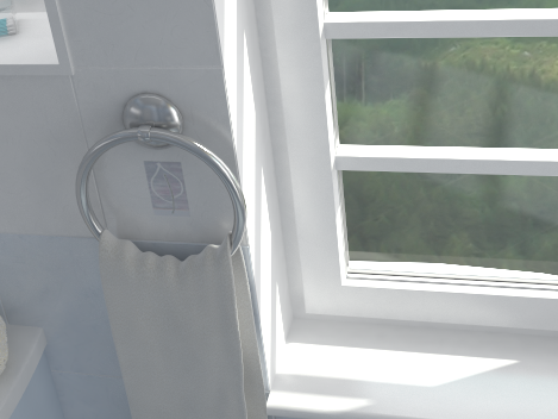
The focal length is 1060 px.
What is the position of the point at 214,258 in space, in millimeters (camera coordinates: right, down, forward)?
(-105, 80, 1717)

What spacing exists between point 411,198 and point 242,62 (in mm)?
418

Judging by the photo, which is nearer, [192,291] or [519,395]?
[192,291]

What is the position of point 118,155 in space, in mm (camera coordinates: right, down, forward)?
(-263, -89, 1711)

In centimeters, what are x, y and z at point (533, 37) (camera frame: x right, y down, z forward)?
(39, -27, 167)

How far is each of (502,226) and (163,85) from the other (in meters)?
0.66

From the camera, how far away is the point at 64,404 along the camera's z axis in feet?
6.88

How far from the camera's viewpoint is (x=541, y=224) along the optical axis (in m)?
1.86

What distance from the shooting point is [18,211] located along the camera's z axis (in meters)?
1.83

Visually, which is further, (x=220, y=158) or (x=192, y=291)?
(x=192, y=291)

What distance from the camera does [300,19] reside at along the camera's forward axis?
5.62 feet

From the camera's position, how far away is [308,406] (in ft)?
6.26

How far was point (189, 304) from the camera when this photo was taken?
177 centimetres

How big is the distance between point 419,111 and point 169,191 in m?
0.44

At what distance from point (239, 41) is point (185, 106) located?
0.14 metres

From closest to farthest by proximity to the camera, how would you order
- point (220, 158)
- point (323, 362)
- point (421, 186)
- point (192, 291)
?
point (220, 158) → point (192, 291) → point (421, 186) → point (323, 362)

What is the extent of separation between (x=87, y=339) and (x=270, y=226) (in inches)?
16.3

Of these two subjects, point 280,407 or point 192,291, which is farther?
point 280,407

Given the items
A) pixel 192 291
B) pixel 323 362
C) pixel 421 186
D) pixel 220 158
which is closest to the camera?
pixel 220 158

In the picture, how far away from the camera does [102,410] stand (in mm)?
2082

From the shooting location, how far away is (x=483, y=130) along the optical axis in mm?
1777

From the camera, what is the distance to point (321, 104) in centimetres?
179

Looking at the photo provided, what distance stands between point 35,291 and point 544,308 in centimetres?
93
